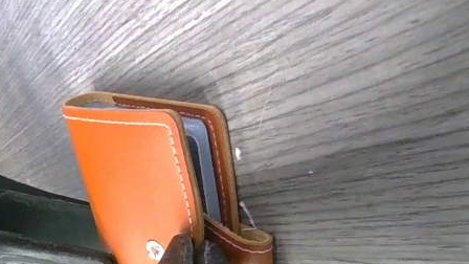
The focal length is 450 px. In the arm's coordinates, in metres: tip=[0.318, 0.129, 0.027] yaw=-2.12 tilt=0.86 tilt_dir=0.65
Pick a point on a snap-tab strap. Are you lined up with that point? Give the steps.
Snap-tab strap: pixel (250, 248)
Going straight down, the gripper lands at: (231, 227)
Offset right in the picture ≈ 0.017 m
Offset up in the picture ≈ 0.007 m, ignoring height (the point only appears below the landing spot because of the viewpoint)
Picture right, in the arm's axes = (cos(yaw), sin(yaw)) = (cos(-2.12), sin(-2.12)) = (-0.522, -0.853)
Picture up, in the arm's axes = (-sin(yaw), cos(yaw)) = (0.853, -0.522)
Move = offset right × picture right + offset up × picture up = 0.017 × (-0.522, -0.853) + 0.007 × (0.853, -0.522) = (-0.003, -0.018) m
Goal = tip + move = (0.318, 0.129) + (-0.003, -0.018) = (0.315, 0.111) m
Length of the move = √((-0.003)² + (-0.018)²) = 0.018 m
Lined up (within 0.02 m)? 0.018 < 0.02, so yes
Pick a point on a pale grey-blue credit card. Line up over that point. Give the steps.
Pale grey-blue credit card: pixel (206, 169)
Going straight down, the gripper lands at: (231, 227)
Offset right in the picture ≈ -0.003 m
Offset up in the picture ≈ 0.026 m
Picture right, in the arm's axes = (cos(yaw), sin(yaw)) = (cos(-2.12), sin(-2.12)) = (-0.522, -0.853)
Picture up, in the arm's axes = (-sin(yaw), cos(yaw)) = (0.853, -0.522)
Move = offset right × picture right + offset up × picture up = -0.003 × (-0.522, -0.853) + 0.026 × (0.853, -0.522) = (0.024, -0.011) m
Goal = tip + move = (0.318, 0.129) + (0.024, -0.011) = (0.342, 0.118) m
Length of the move = √(0.024² + (-0.011)²) = 0.026 m
Lined up before moving (within 0.02 m)? 0.026 ≥ 0.02, so no
